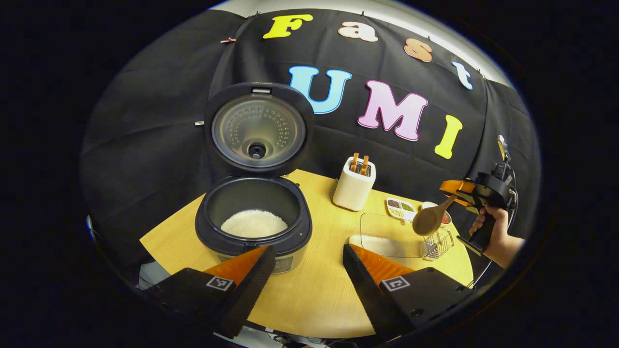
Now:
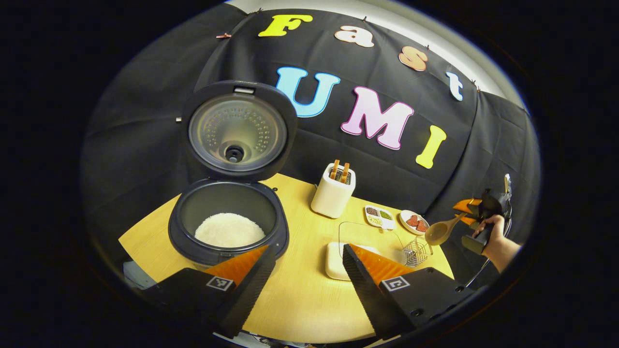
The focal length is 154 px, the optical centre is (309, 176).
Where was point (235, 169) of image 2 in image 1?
[258, 166]
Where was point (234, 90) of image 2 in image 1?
[252, 91]
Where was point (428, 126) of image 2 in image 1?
[443, 116]
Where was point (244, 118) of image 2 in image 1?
[264, 116]
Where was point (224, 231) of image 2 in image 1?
[249, 224]
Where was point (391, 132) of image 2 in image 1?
[407, 124]
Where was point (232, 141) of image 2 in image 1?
[254, 139]
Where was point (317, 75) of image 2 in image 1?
[328, 72]
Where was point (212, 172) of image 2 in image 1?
[236, 170]
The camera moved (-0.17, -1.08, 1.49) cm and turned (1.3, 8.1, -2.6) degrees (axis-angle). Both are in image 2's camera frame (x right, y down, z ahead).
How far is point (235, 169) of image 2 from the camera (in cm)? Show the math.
Same point in image 1: (258, 166)
Lens distortion: too large to triangulate
Depth ≈ 32.6 cm
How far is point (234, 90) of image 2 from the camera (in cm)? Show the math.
Same point in image 1: (252, 91)
Lens distortion: too large to triangulate
Depth ≈ 18.7 cm
